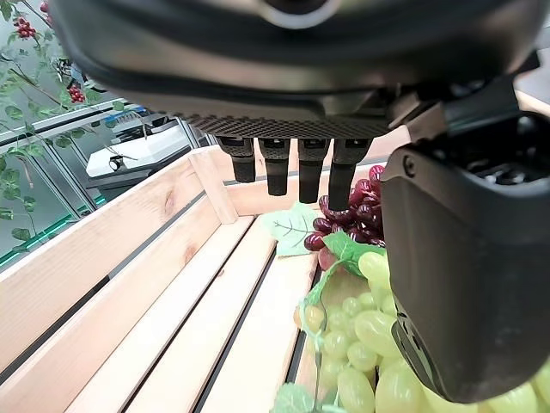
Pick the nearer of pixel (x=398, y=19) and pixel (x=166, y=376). pixel (x=398, y=19)
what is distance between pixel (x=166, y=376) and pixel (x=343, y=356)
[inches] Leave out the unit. 5.8
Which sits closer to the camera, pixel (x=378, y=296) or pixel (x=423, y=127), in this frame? pixel (x=423, y=127)
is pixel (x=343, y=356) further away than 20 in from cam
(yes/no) no
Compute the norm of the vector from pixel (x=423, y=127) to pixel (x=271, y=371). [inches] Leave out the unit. 7.3
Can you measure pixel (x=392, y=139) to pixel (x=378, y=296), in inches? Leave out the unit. 9.2
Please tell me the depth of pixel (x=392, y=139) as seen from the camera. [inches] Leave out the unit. 13.2
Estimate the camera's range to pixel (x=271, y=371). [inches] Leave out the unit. 7.3
